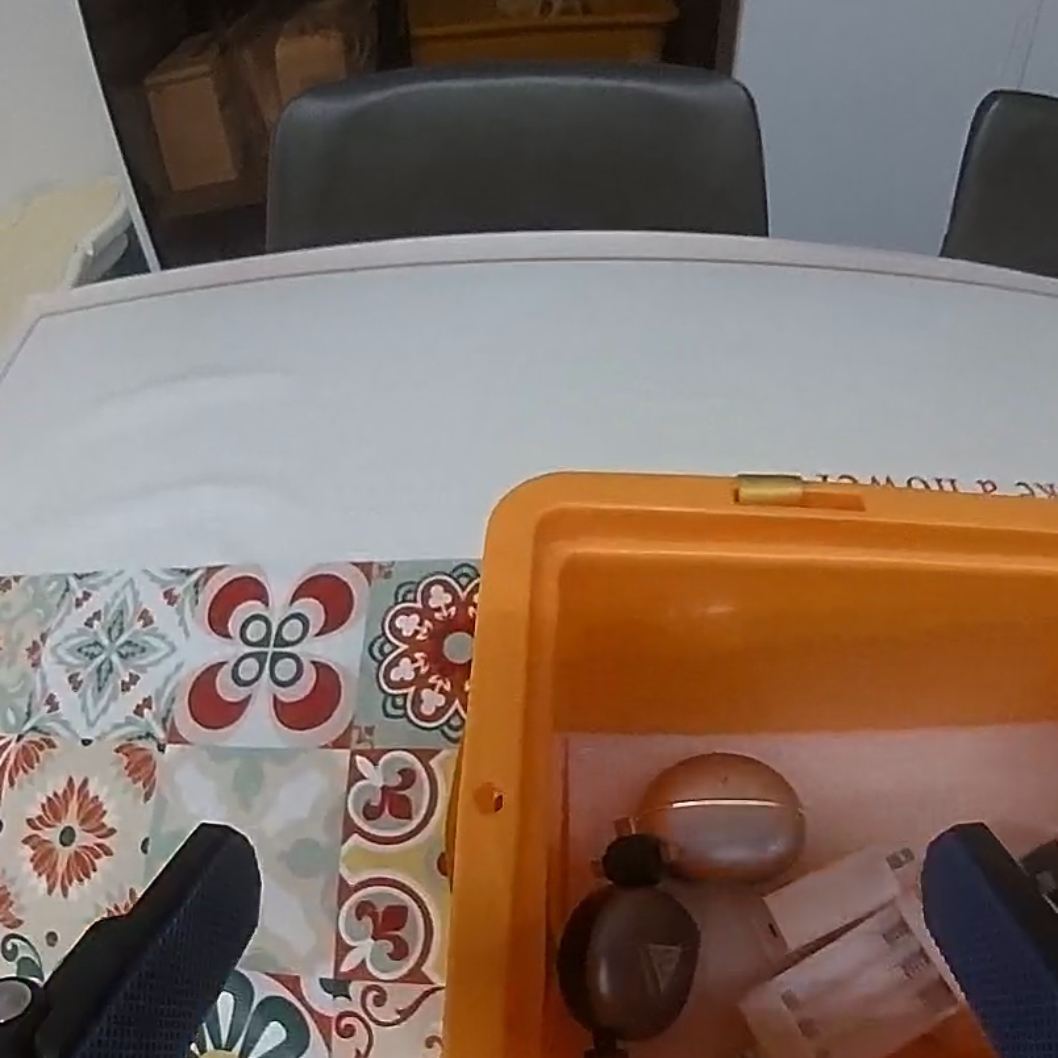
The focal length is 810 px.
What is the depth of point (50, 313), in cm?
52.4
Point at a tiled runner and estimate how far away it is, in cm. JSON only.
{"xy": [73, 762], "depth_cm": 32.4}
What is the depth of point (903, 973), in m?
0.249
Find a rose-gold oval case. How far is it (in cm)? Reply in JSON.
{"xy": [720, 806], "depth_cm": 28.5}
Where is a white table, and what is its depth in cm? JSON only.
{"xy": [338, 394], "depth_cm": 45.8}
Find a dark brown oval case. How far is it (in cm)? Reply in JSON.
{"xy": [629, 961], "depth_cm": 23.9}
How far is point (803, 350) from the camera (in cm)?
48.8
